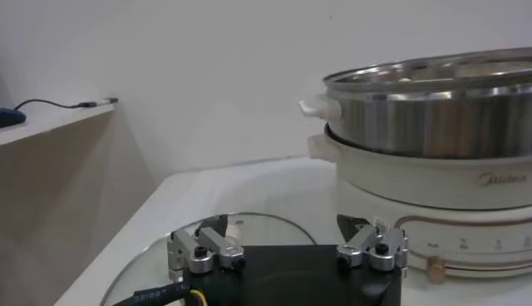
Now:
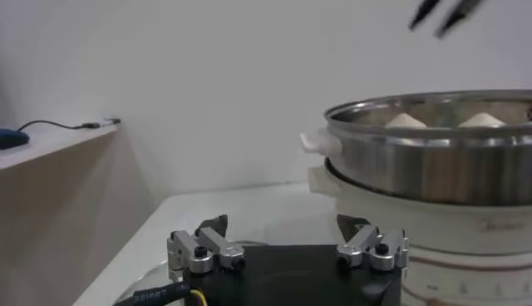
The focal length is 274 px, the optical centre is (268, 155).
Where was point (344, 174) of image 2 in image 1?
[344, 137]
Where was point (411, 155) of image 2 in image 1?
[411, 110]
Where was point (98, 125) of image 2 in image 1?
[95, 105]
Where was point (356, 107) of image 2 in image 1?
[356, 75]
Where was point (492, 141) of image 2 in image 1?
[496, 90]
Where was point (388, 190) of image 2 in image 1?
[389, 149]
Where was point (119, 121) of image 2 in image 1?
[116, 100]
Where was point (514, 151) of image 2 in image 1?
[519, 99]
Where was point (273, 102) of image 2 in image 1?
[271, 76]
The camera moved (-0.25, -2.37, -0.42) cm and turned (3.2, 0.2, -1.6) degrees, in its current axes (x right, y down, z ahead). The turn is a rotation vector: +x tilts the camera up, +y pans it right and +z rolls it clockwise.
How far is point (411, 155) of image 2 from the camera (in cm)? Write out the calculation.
In image 1: (411, 110)
Lens distortion: small
Corrected for the turn = (411, 110) rotated by (-3.2, -0.2, 1.6) degrees = (410, 130)
Parallax in y = 130 − 155 = -25 px
Pixels from centre = 130 − 155 = -25 px
Depth = (focal length × move down − pixels from centre × move ahead) / parallax = (274 × (-2.37) − (-25) × (-0.42)) / (-25) = (-649.38 − 10.5) / (-25) = -659.88 / (-25) = 26.4 cm
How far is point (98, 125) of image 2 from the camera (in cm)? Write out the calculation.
In image 1: (95, 105)
Lens distortion: small
Corrected for the turn = (95, 105) rotated by (-3.2, -0.2, 1.6) degrees = (96, 116)
Parallax in y = 116 − 125 = -9 px, too small to triangulate
Estimated depth ≈ 64.7 cm
